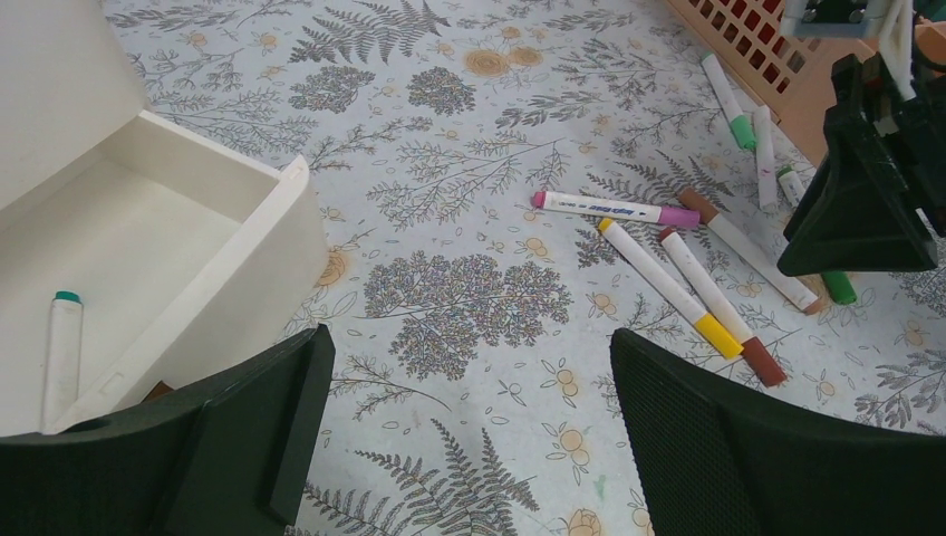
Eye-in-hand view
In a straight line, how far is the brown end cap at pixel (760, 360) from the fingertips, in centimeters?
Answer: 23.5 centimetres.
Say whether the purple marker at pixel (557, 201) is less than 15 centimetres from the pincer tips. Reply YES or NO.
Answer: NO.
